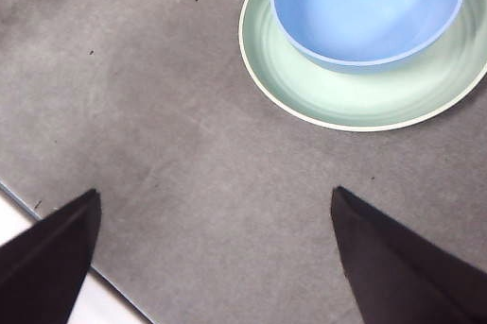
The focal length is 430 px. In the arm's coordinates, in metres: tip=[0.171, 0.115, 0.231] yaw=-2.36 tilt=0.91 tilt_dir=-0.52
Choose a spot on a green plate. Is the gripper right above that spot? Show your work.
Green plate: pixel (400, 96)
Spot straight below the gripper: (310, 280)
Gap right in the picture ≈ 0.082 m
Gap up in the picture ≈ 0.130 m
Picture right, in the arm's axes = (cos(yaw), sin(yaw)) = (cos(-2.36), sin(-2.36)) = (-0.710, -0.704)
Picture up, in the arm's axes = (-sin(yaw), cos(yaw)) = (0.704, -0.710)
Move = gap right × picture right + gap up × picture up = 0.082 × (-0.710, -0.704) + 0.130 × (0.704, -0.710) = (0.033, -0.150) m
Goal = tip + move = (0.171, 0.115) + (0.033, -0.150) = (0.204, -0.035) m
Distance to move = √(0.033² + (-0.150)²) = 0.154 m
Lined up (within 0.02 m)? 0.154 ≥ 0.02, so no
